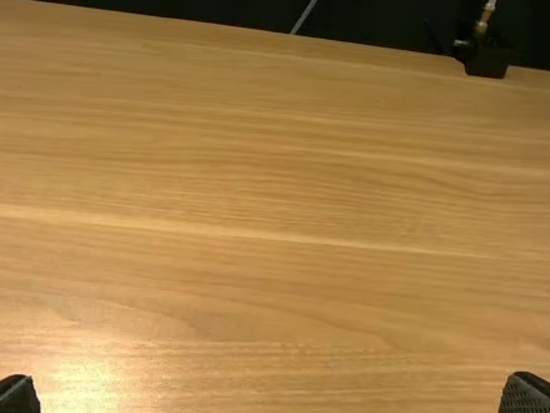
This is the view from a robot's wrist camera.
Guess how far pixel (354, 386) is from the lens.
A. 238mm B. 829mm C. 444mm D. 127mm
A
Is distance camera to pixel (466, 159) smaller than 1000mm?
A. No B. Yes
B
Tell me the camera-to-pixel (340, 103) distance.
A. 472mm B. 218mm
A
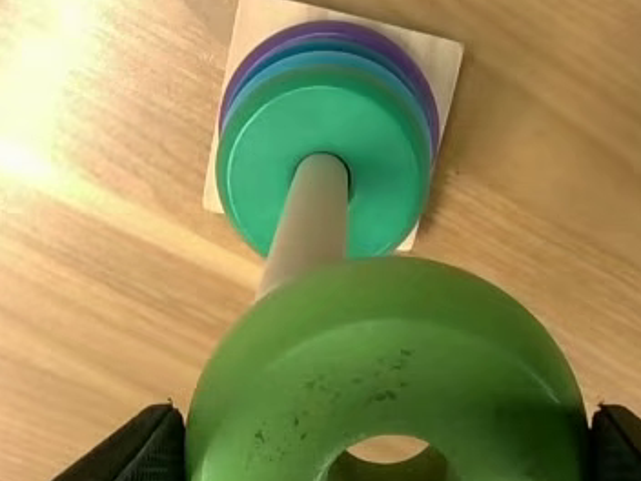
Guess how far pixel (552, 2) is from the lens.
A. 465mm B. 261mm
B
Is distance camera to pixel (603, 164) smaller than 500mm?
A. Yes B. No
A
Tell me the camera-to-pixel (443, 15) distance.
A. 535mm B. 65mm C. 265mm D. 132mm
C
